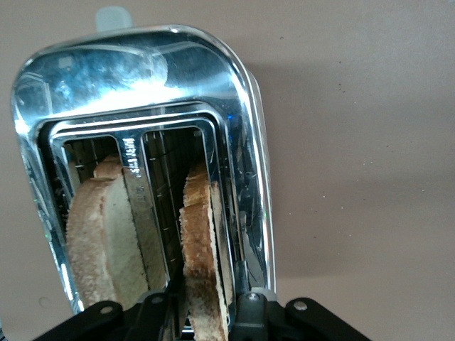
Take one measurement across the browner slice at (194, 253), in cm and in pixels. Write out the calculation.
Real size ≈ 1.6 cm
Endpoints: (183, 255), (216, 250)
Apparent size = √((216 - 183)² + (255 - 250)²) = 33 px
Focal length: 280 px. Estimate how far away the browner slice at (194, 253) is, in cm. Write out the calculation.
Depth = focal length · real size / apparent size = 280 · 1.6 / 33 = 13.6 cm
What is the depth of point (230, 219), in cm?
16.4
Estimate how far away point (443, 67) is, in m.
0.290
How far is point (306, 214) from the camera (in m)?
0.353
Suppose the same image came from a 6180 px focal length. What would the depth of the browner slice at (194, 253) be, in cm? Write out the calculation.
Depth = focal length · real size / apparent size = 6180 · 1.6 / 33 = 299.6 cm
